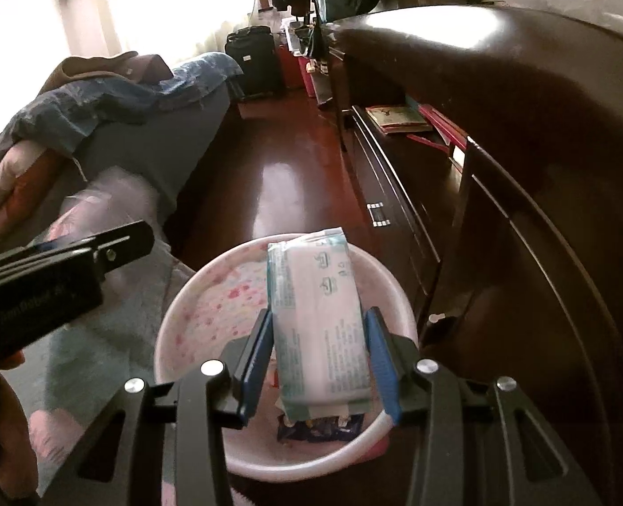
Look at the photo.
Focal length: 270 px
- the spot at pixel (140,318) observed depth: 11.6 inches.
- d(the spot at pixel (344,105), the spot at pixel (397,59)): 25.1 inches.
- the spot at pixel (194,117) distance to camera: 42.8 inches.
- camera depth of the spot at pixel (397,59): 9.6 inches.
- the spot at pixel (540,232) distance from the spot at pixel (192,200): 51.6 inches.
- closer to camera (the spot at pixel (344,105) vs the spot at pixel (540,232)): The spot at pixel (540,232).
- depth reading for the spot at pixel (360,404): 4.1 inches.
